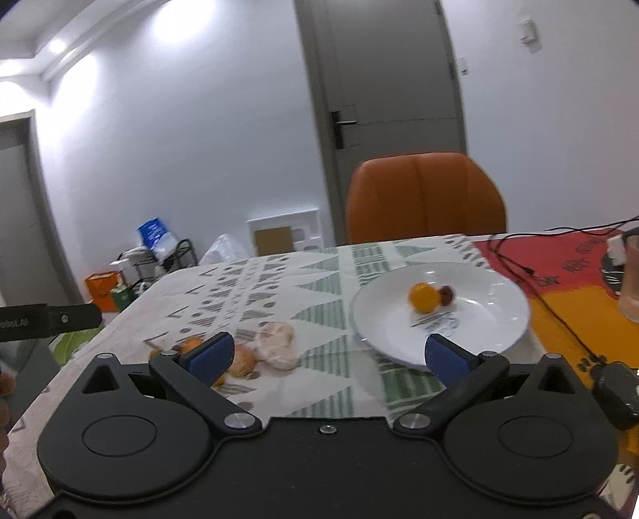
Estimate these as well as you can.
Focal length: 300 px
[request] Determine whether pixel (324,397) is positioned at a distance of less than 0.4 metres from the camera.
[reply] yes
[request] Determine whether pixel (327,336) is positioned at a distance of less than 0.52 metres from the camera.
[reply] yes
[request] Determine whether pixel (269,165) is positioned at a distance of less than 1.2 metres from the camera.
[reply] no
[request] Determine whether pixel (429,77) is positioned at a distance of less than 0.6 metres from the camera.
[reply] no
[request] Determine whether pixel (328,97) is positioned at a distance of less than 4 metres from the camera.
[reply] yes
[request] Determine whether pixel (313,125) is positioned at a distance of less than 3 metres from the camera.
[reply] yes
